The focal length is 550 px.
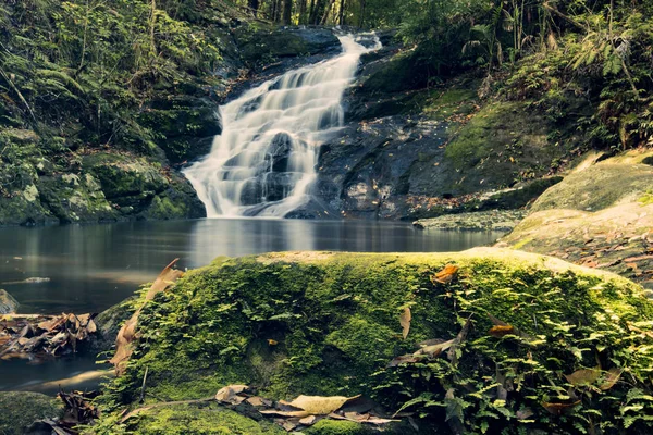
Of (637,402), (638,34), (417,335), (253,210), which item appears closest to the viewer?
(637,402)

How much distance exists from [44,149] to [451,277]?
16845 millimetres

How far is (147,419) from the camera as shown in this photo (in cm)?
230

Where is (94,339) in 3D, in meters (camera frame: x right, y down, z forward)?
(-1.96, 1.03, 4.68)

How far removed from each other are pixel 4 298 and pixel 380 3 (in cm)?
3776

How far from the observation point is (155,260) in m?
9.17

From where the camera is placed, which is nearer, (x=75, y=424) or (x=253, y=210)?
(x=75, y=424)

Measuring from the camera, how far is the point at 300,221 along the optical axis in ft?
57.9

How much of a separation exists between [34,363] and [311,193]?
15978 millimetres

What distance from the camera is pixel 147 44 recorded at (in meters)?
21.5

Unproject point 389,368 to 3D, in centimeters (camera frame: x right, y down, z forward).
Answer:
(28, 68, 251)

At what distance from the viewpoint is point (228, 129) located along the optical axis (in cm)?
2314

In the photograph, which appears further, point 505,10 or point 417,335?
point 505,10

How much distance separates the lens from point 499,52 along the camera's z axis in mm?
21094

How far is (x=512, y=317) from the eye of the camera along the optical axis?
8.33 feet

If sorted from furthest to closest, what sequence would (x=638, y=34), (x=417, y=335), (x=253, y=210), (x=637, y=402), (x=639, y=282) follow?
(x=253, y=210) → (x=638, y=34) → (x=639, y=282) → (x=417, y=335) → (x=637, y=402)

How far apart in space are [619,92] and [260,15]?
2774 centimetres

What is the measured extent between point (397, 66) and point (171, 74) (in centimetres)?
968

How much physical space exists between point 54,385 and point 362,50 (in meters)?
26.3

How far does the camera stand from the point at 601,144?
16.3 m

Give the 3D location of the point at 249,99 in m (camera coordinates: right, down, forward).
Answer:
(-3.43, -5.29, 24.77)

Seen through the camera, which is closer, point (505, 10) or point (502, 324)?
point (502, 324)

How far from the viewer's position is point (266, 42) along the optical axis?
97.3 ft
